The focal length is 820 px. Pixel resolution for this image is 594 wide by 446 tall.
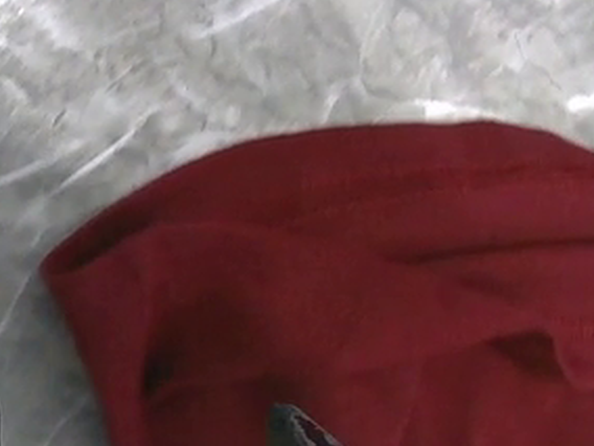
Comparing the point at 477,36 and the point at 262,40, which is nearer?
the point at 262,40

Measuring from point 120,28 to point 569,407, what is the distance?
0.541 ft

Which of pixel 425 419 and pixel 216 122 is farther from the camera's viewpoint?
pixel 425 419

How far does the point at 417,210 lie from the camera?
20.1 centimetres

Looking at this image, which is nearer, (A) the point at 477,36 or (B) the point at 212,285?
(B) the point at 212,285

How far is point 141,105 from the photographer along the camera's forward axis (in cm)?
17.2

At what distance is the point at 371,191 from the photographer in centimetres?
19.6

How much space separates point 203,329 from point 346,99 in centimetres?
6.2

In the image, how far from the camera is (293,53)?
0.186m

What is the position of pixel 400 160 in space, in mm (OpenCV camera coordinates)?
(23, -14, 200)

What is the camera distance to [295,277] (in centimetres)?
18.1

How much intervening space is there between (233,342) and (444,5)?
92mm

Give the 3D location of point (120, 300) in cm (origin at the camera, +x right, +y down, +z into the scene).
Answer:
(-3.4, 1.5, 15.7)

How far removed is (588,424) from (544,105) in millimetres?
94

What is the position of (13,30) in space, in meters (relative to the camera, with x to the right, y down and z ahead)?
(-0.055, -0.037, 0.156)

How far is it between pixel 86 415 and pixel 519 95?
0.132 meters

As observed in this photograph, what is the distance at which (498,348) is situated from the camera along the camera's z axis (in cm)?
22.6

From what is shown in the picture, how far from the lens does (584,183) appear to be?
21.8cm

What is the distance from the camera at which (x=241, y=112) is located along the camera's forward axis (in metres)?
0.183

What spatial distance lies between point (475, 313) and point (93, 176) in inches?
3.75

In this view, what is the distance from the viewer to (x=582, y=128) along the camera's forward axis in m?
0.230
